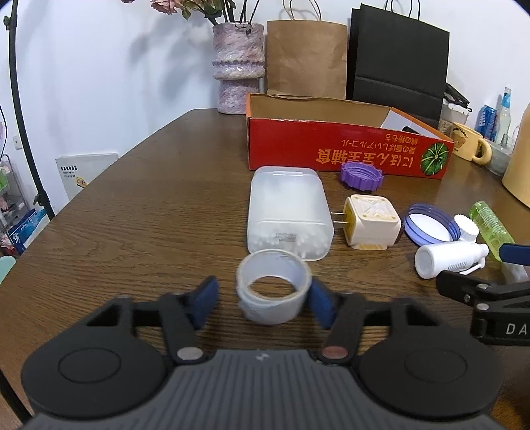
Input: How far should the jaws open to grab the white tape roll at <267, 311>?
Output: approximately 1.6 inches
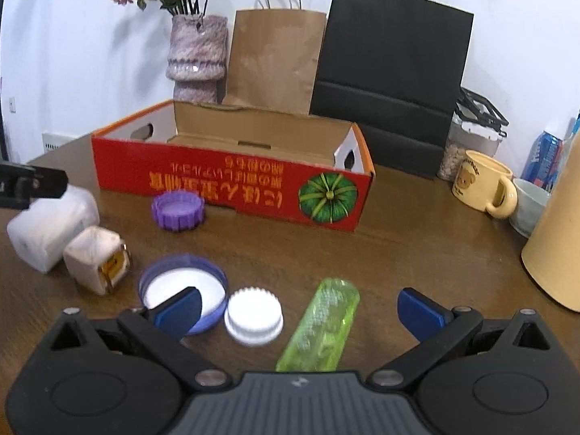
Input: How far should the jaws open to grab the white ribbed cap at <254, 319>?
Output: approximately 1.6 inches
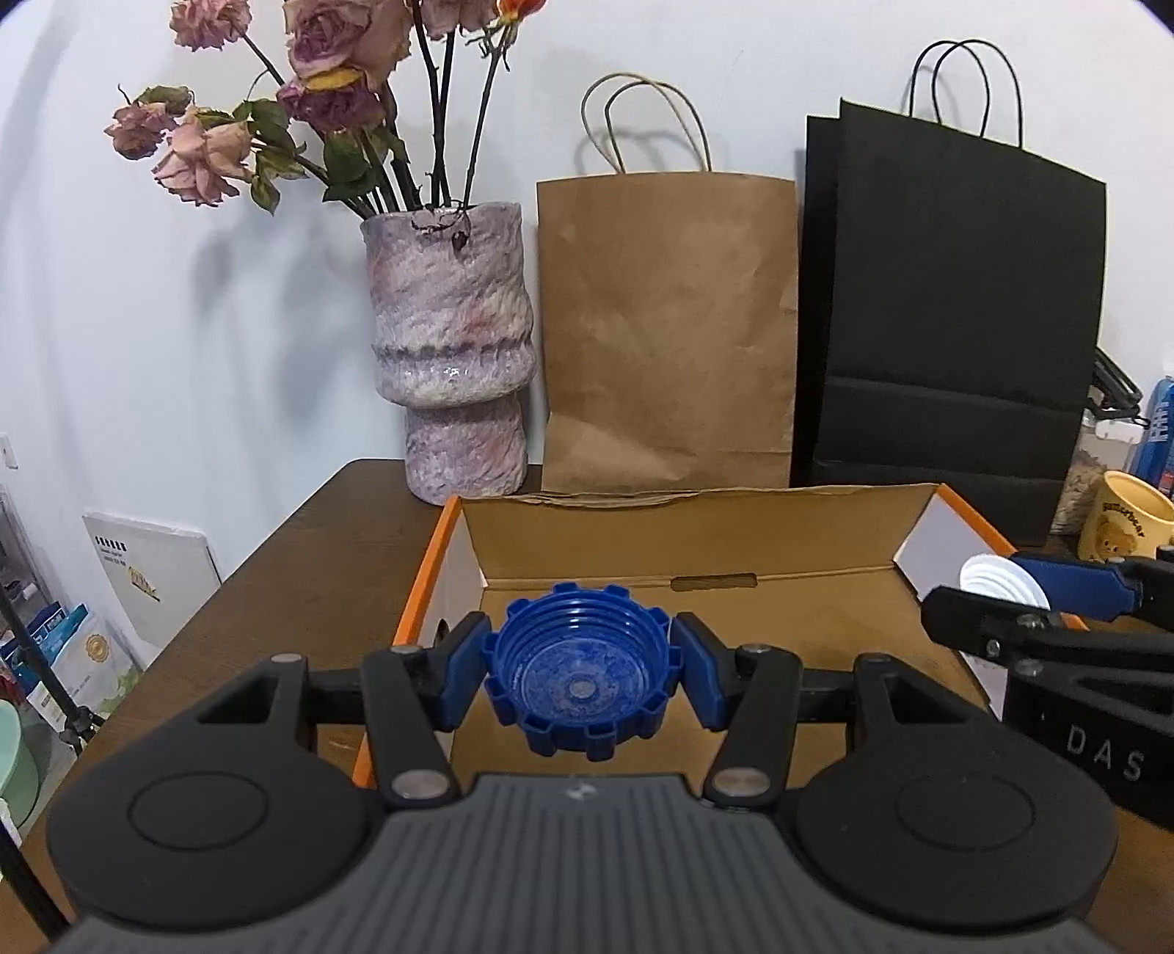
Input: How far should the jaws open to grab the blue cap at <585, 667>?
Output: approximately 1.9 inches
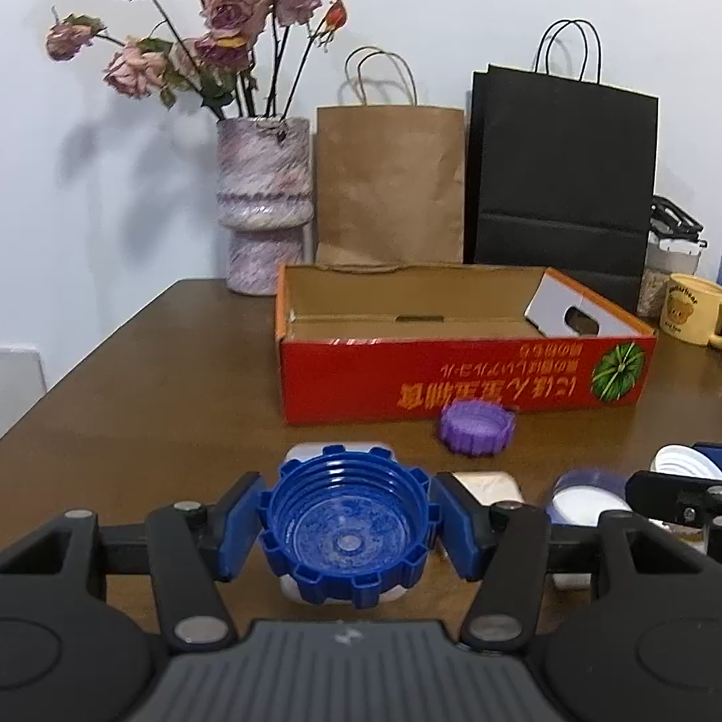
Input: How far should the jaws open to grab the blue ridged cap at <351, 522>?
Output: approximately 1.9 inches
